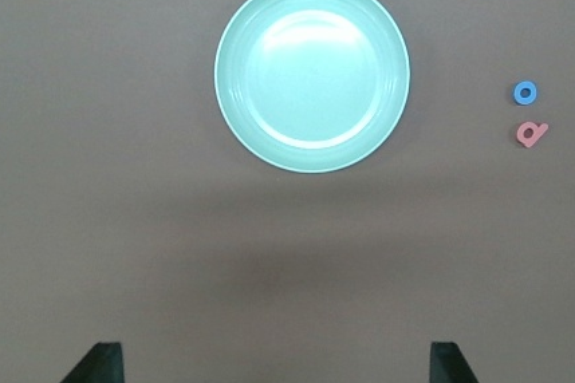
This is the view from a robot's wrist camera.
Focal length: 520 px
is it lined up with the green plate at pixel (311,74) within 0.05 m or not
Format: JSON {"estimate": false}
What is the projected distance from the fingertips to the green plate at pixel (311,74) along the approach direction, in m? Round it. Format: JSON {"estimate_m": 0.39}
